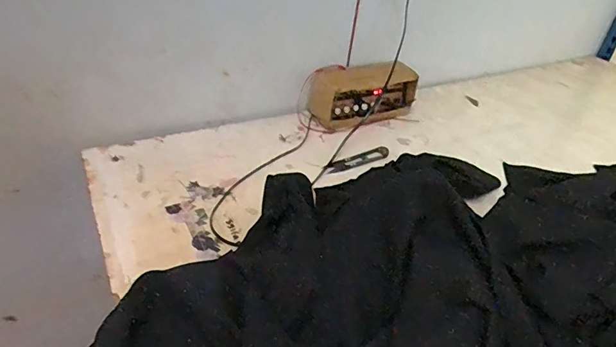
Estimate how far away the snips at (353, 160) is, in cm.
69.9
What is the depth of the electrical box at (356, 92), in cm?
79.6
